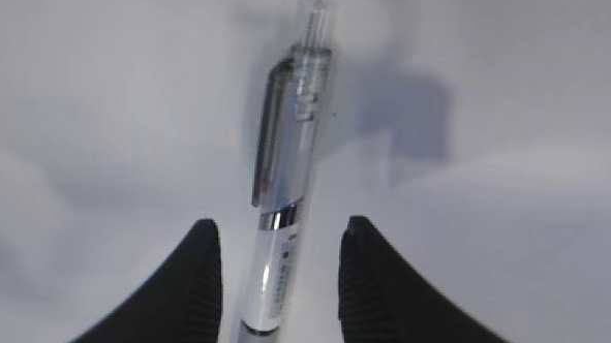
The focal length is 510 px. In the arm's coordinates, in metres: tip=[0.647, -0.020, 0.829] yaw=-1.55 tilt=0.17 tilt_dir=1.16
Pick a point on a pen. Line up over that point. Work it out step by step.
Pen: at (286, 208)
Going straight down, the gripper lands at: (287, 190)
Offset right in the picture: about 0.000 m
Offset up in the picture: about -0.006 m
Picture right, in the arm's axes = (cos(yaw), sin(yaw)) = (cos(-1.55), sin(-1.55)) = (0.021, -1.000)
Picture up, in the arm's axes = (-sin(yaw), cos(yaw)) = (1.000, 0.021)
Move = offset right * picture right + offset up * picture up = 0.000 * (0.021, -1.000) + (-0.006) * (1.000, 0.021) = (-0.006, 0.000) m
Target = tip + move = (0.647, -0.020) + (-0.006, 0.000) = (0.641, -0.020) m
Length of the move = sqrt((-0.006)^2 + 0.000^2) = 0.006 m
Already lined up (within 0.02 m)? 0.006 < 0.02, so yes
